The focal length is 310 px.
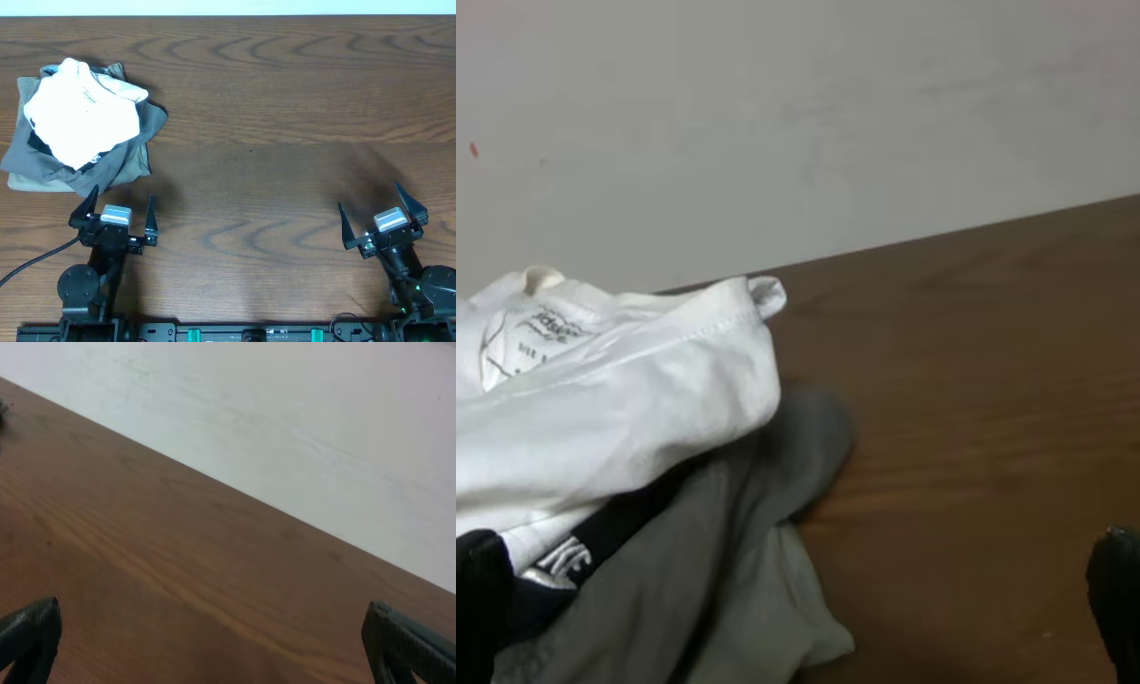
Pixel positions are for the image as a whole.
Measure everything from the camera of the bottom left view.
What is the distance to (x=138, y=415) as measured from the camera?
2.114 ft

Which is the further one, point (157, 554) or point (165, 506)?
point (165, 506)

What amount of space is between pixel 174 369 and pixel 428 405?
0.445 m

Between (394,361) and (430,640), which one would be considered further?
(394,361)

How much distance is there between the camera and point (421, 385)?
49.8 cm

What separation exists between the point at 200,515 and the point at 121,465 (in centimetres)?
18.1

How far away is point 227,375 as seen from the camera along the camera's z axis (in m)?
0.568

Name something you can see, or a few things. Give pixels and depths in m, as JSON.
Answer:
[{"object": "white wall", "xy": [292, 419], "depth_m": 0.566}]

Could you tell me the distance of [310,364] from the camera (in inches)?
20.73

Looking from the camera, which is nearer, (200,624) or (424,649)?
(424,649)

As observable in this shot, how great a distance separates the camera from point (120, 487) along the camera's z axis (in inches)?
18.94

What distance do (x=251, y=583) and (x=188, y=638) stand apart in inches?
5.11

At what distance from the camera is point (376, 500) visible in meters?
0.577

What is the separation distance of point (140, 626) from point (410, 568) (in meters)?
0.535

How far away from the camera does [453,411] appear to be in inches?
19.67

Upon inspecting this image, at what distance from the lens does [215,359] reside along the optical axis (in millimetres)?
563

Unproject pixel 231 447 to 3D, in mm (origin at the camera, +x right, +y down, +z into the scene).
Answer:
(6, -131, 615)

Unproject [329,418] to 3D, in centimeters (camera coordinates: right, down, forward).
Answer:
(17.7, -16.6, 54.9)
